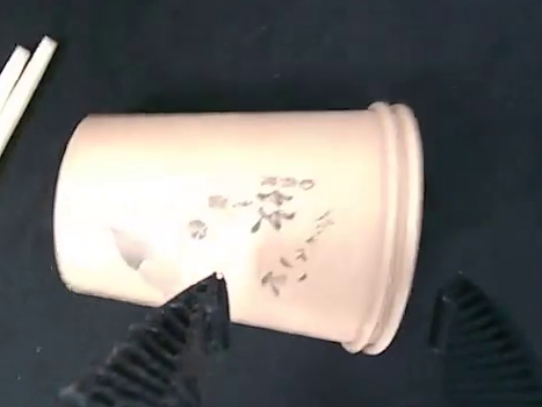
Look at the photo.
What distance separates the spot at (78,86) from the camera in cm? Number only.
17.9
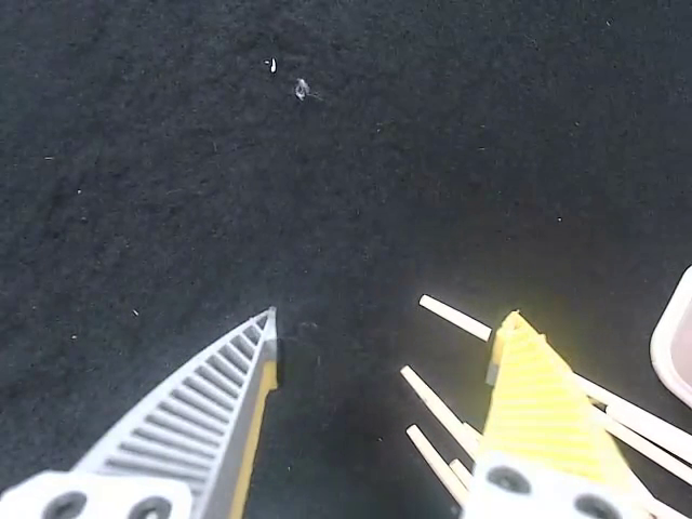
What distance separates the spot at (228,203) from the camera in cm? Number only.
20.4
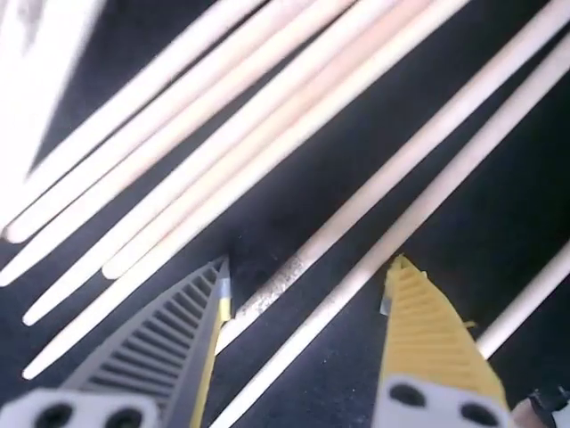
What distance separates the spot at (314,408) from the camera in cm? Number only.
15.3
